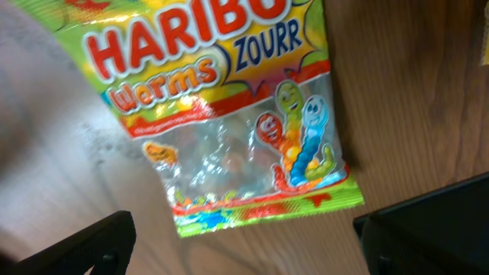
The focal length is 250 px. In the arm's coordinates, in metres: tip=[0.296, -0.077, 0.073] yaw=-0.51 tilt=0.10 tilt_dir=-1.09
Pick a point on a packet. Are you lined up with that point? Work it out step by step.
Packet: at (204, 69)
Going straight down, the gripper lands at: (237, 148)
Error right in the picture ≈ -0.015 m
Error up in the picture ≈ 0.044 m
Picture right, in the arm's axes = (cos(yaw), sin(yaw)) = (cos(-0.51), sin(-0.51)) = (0.873, -0.488)
Picture up, in the arm's axes = (-sin(yaw), cos(yaw)) = (0.488, 0.873)
Move = error right * picture right + error up * picture up = -0.015 * (0.873, -0.488) + 0.044 * (0.488, 0.873) = (0.008, 0.046) m
New position = tip + move = (0.296, -0.077) + (0.008, 0.046) = (0.304, -0.031) m
Distance to move = sqrt(0.008^2 + 0.046^2) = 0.047 m
Lined up (within 0.02 m)? 0.047 >= 0.02, so no
